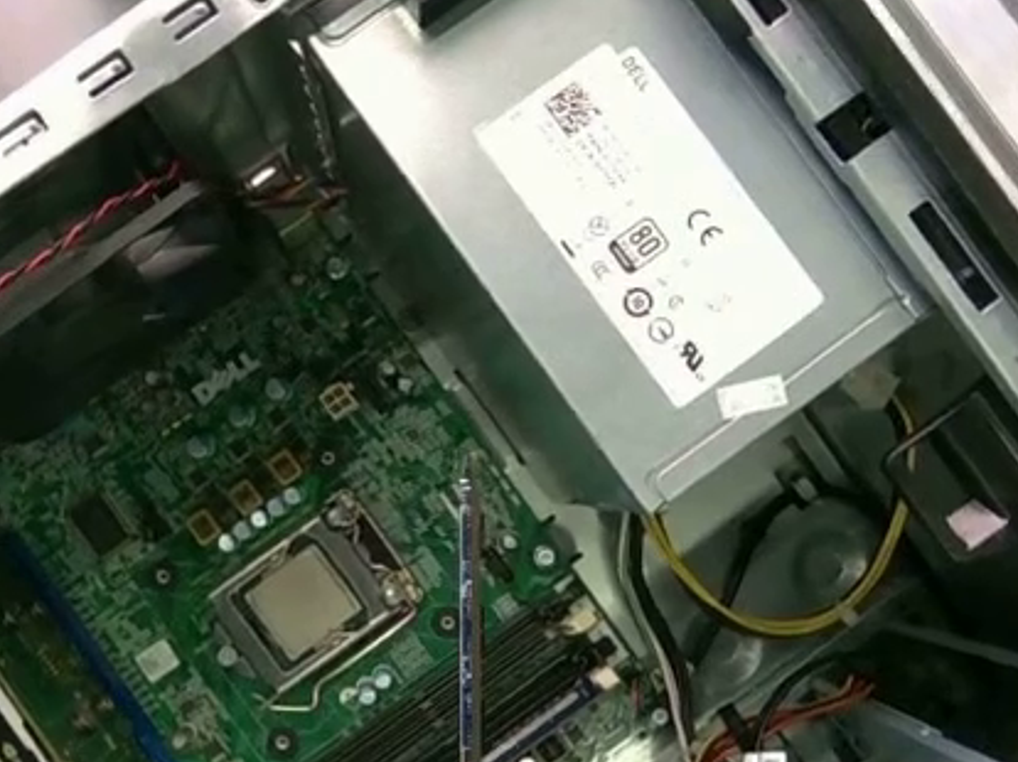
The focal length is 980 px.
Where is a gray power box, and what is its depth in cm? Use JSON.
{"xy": [640, 264], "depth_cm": 22.2}
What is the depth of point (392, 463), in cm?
36.1
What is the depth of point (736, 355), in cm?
22.1
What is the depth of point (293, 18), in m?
0.221
